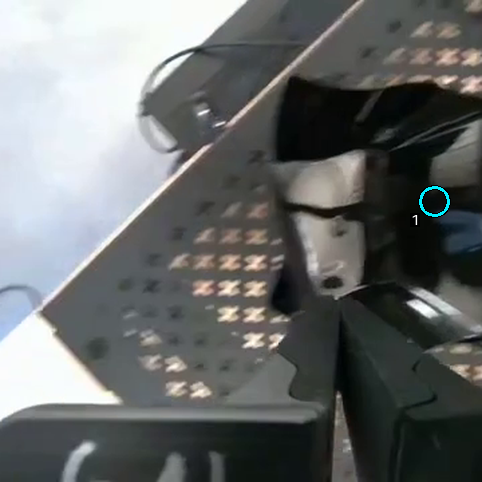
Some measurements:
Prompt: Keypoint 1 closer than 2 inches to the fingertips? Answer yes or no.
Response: No

